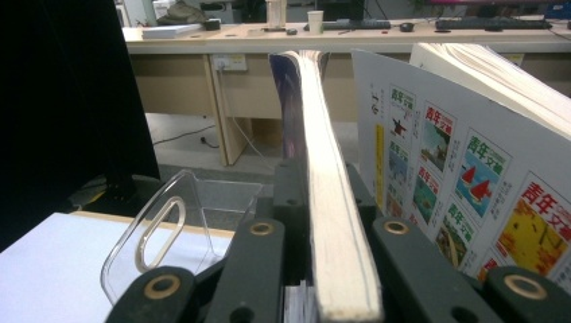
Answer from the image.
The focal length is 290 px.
<question>Please compare pixel (88, 73) and pixel (131, 246) and say which is nearer to the camera.
A) pixel (131, 246) B) pixel (88, 73)</question>
<answer>A</answer>
<question>What's the camera depth reading for pixel (107, 104)?
A) 463.8 cm B) 242.5 cm C) 126.8 cm</question>
<answer>C</answer>
<question>Tell me how far into the scene pixel (37, 15) sits, measured from the camera.
A) 106.6 cm B) 338.2 cm C) 602.3 cm D) 189.9 cm</question>
<answer>A</answer>
<question>how far away is pixel (144, 81) from the camera in this shot
A) 113.1 cm B) 162.1 cm</question>
<answer>B</answer>
